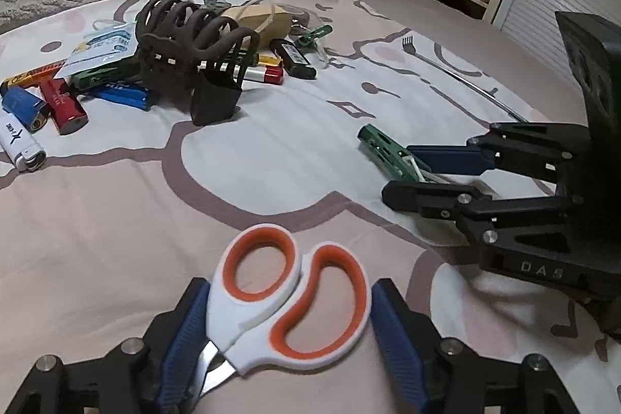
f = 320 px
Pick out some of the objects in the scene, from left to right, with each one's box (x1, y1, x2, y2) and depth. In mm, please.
- red battery: [39, 78, 88, 135], 163 mm
- blue battery: [87, 83, 151, 110], 187 mm
- yellow wooden block: [222, 3, 292, 48], 250 mm

